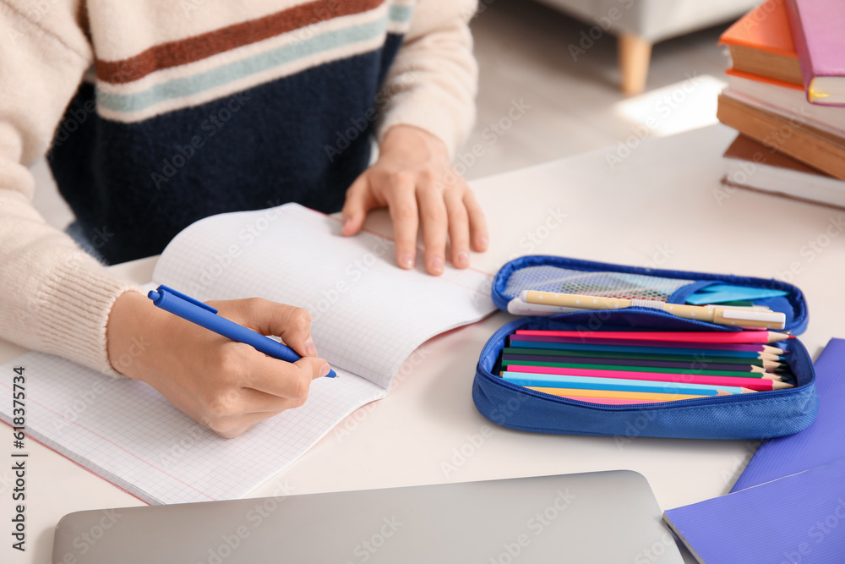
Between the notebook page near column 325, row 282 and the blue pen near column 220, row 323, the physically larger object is the notebook page.
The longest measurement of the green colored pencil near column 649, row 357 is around 17 centimeters.
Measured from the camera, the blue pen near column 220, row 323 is 66 centimeters away.
